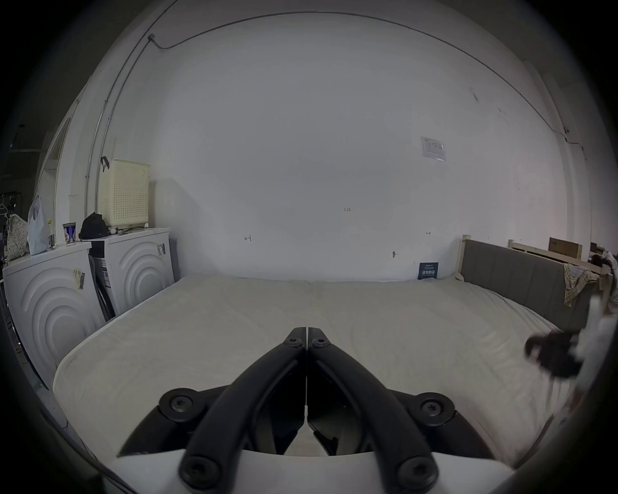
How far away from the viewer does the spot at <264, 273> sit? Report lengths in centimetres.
119.6 cm
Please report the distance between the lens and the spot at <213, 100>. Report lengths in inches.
38.5 in
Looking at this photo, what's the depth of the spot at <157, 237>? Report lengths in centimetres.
92.9 cm
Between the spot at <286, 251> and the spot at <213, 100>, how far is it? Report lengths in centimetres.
131.9 cm
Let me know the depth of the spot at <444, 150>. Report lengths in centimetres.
100.9 cm
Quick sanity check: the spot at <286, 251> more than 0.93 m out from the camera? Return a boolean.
true
